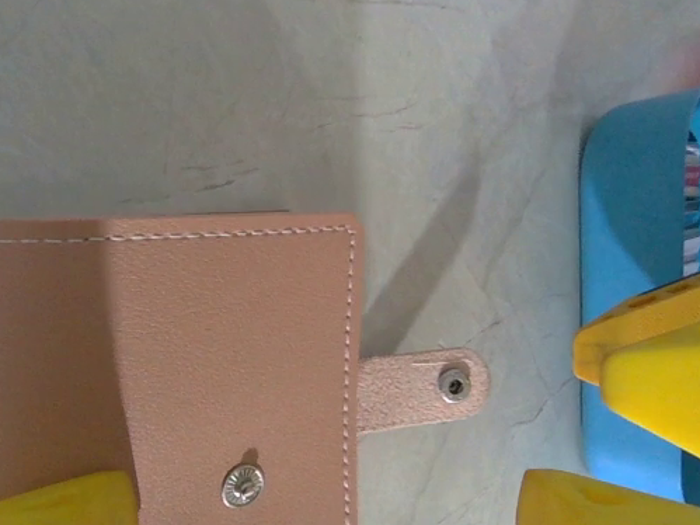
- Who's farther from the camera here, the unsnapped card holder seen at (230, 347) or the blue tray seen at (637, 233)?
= blue tray
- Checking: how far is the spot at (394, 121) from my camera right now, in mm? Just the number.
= 168
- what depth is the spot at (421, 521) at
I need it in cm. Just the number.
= 18.0
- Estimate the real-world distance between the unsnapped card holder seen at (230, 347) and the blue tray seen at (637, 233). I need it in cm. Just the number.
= 19.1
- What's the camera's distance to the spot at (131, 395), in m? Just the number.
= 0.089
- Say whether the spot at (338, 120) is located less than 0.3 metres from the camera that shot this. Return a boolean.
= true
